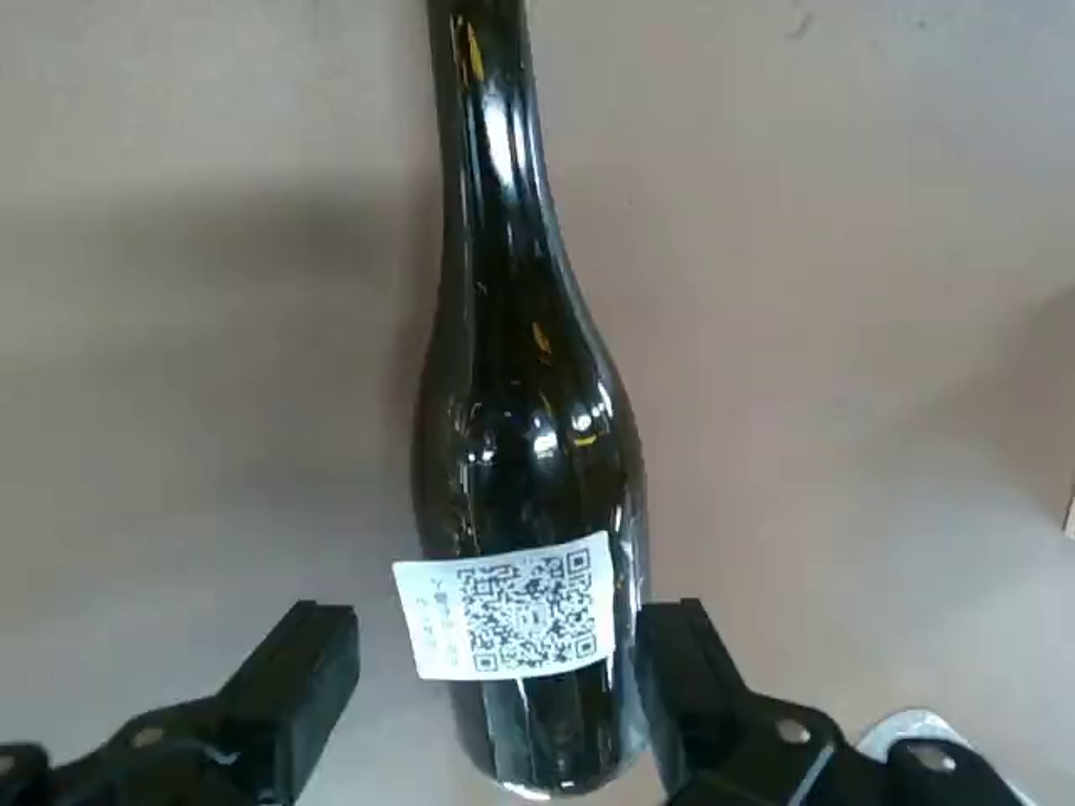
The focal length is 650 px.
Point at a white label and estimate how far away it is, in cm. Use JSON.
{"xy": [516, 613], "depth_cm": 20.9}
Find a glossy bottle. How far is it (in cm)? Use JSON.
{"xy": [528, 454], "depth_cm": 20.6}
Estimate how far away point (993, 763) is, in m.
0.549
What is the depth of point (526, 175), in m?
0.198
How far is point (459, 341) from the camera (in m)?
0.208
